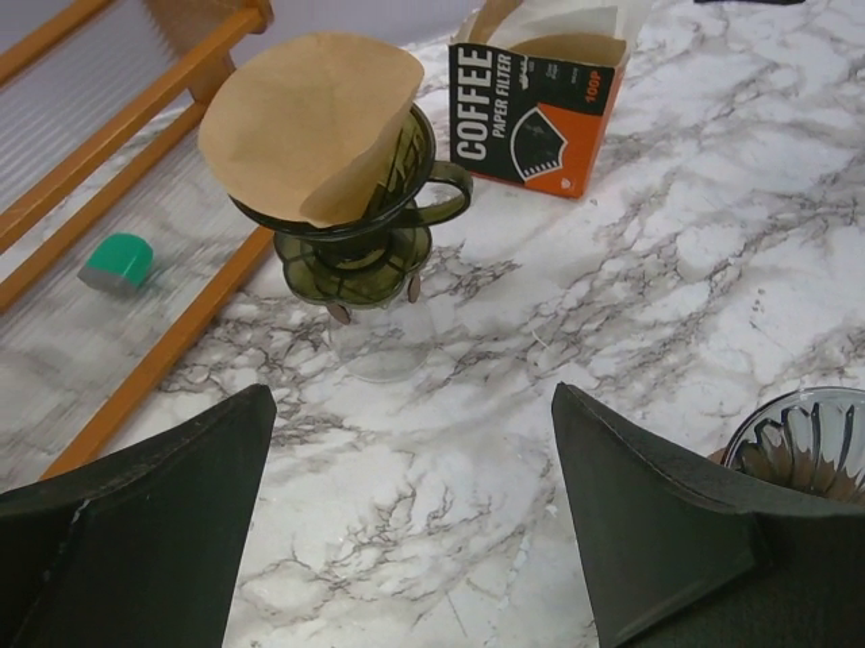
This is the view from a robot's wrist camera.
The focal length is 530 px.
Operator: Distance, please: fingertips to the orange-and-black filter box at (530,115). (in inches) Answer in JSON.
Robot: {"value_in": 14.6}
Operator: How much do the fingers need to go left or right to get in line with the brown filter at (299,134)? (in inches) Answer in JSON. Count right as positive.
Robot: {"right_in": -2.3}
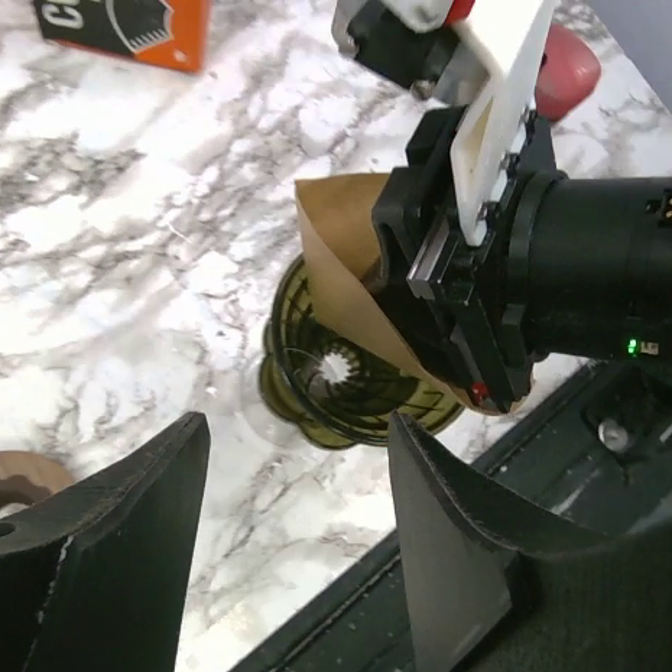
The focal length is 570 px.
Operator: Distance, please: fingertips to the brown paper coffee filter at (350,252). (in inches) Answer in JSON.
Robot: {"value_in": 4.5}
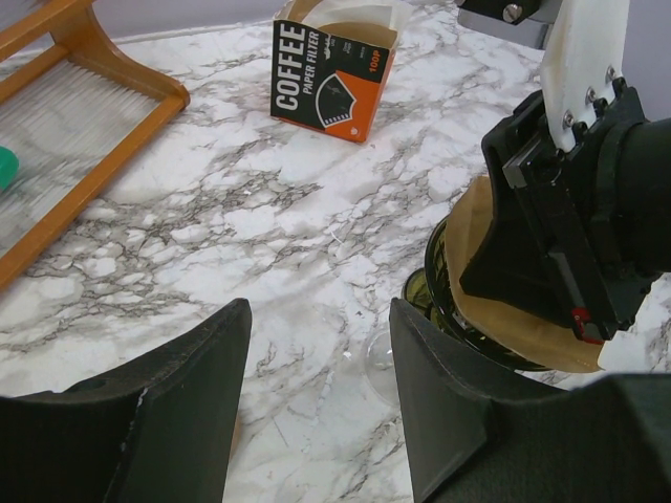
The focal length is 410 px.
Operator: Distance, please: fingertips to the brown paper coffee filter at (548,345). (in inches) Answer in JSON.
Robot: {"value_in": 4.5}
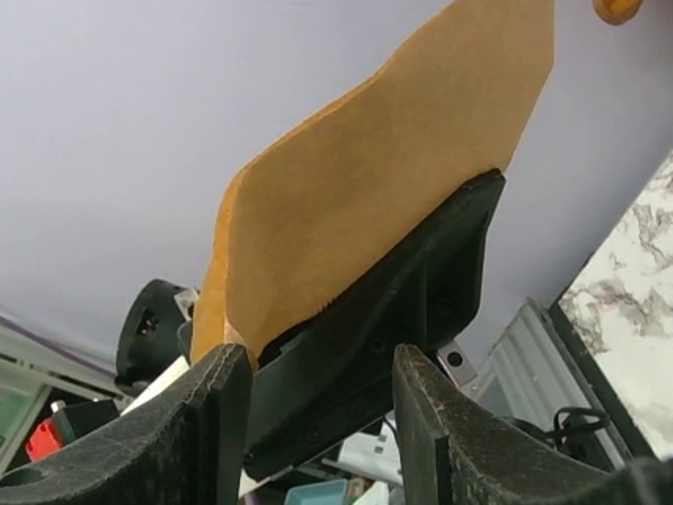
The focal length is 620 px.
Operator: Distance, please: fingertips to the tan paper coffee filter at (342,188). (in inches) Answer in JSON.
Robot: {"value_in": 1.7}
